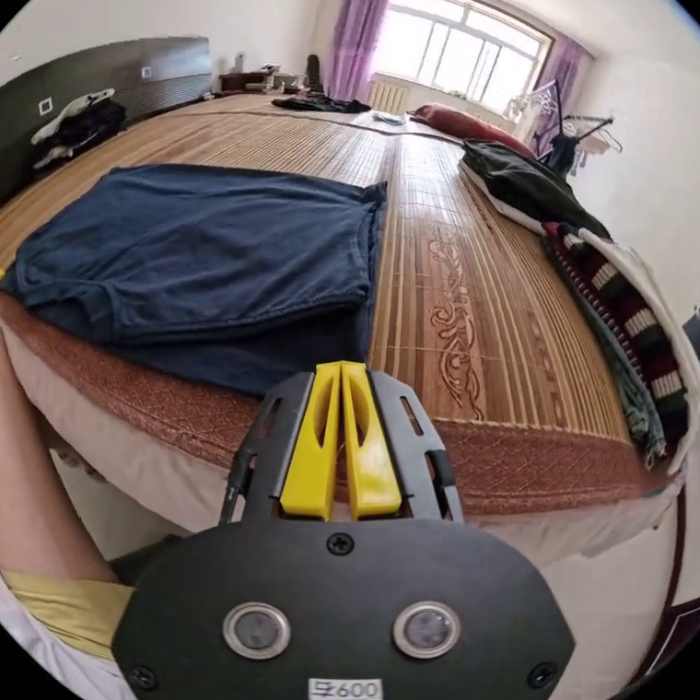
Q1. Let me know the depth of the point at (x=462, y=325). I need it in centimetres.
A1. The depth is 24.5 centimetres.

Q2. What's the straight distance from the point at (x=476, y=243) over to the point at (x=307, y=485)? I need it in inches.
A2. roughly 15.6 inches

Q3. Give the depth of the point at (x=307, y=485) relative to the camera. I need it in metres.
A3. The point at (x=307, y=485) sits about 0.064 metres away.

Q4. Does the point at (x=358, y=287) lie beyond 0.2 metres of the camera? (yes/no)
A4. Yes

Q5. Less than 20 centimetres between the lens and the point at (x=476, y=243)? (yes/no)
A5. No

